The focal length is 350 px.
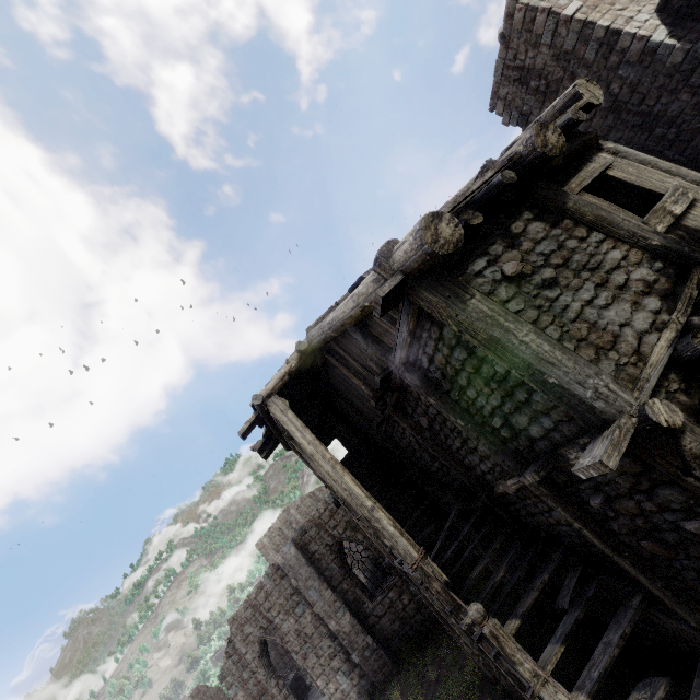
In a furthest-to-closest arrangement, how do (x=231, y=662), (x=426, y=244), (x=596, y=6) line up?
1. (x=231, y=662)
2. (x=596, y=6)
3. (x=426, y=244)

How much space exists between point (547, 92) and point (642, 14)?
3.26 m

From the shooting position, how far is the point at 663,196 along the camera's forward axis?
556cm

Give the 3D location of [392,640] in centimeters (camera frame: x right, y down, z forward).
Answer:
(198, 1365, 1645)

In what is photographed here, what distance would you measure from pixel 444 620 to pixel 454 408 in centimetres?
849

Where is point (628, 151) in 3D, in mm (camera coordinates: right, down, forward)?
(4831, -3445, 6074)

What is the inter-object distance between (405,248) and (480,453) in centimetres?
436

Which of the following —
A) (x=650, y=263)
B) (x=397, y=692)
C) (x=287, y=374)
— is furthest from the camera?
(x=397, y=692)

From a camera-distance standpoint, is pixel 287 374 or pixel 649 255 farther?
pixel 287 374

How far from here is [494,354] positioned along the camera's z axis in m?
4.20

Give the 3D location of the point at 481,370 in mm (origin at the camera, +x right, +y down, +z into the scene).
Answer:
(1855, 285, 4926)

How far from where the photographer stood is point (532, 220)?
5.20m

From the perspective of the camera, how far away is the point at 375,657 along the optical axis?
16219 millimetres

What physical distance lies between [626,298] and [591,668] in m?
5.32

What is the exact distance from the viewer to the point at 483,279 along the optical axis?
464 cm

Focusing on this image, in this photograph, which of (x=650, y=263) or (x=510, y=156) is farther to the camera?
(x=510, y=156)

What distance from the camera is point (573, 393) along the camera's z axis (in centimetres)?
366

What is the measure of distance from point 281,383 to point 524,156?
7.25m

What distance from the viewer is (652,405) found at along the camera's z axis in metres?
3.30

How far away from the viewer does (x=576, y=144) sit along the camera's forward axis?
6.17 metres

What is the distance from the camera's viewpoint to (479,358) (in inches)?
189

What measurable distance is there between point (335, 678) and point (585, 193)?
869 inches

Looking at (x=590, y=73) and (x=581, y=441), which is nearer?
(x=581, y=441)
